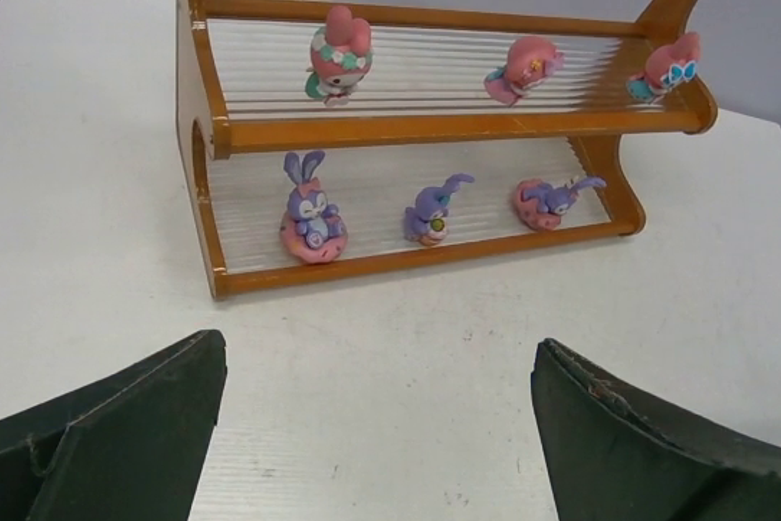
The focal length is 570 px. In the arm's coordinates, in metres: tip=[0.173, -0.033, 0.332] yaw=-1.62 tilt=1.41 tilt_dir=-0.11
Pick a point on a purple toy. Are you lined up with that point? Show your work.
Purple toy: pixel (425, 219)
Going straight down, the gripper lands at: (250, 508)
Error right in the image ~ 0.125 m
Error up in the image ~ 0.263 m
Image right, in the arm's axes = (cos(yaw), sin(yaw)) = (cos(-1.62), sin(-1.62)) = (-0.049, -0.999)
Image up, in the arm's axes = (-sin(yaw), cos(yaw)) = (0.999, -0.049)
Move = error right * image right + error up * image up = 0.125 * (-0.049, -0.999) + 0.263 * (0.999, -0.049) = (0.257, -0.138) m
New position = tip + move = (0.173, -0.033) + (0.257, -0.138) = (0.430, -0.171) m
Length of the move = sqrt(0.257**2 + (-0.138)**2) = 0.292 m
Lined up (within 0.02 m)? 0.292 >= 0.02, so no
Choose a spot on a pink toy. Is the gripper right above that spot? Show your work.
Pink toy: pixel (534, 59)
Going straight down, the gripper lands at: (250, 508)
Error right in the image ~ 0.152 m
Error up in the image ~ 0.306 m
Image right, in the arm's axes = (cos(yaw), sin(yaw)) = (cos(-1.62), sin(-1.62)) = (-0.049, -0.999)
Image up, in the arm's axes = (-sin(yaw), cos(yaw)) = (0.999, -0.049)
Move = error right * image right + error up * image up = 0.152 * (-0.049, -0.999) + 0.306 * (0.999, -0.049) = (0.298, -0.167) m
New position = tip + move = (0.173, -0.033) + (0.298, -0.167) = (0.471, -0.200) m
Length of the move = sqrt(0.298**2 + (-0.167)**2) = 0.342 m
Lined up (within 0.02 m)? 0.342 >= 0.02, so no
